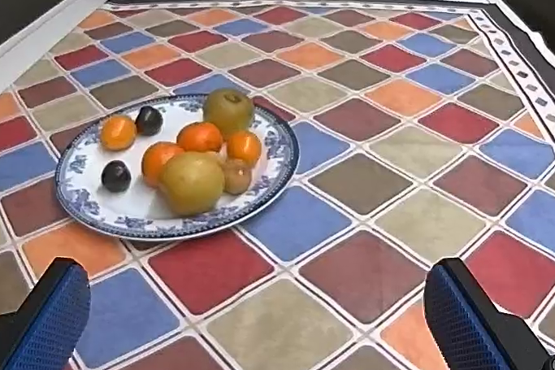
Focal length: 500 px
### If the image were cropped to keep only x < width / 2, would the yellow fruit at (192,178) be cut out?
No

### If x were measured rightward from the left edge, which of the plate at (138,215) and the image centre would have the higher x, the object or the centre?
The centre

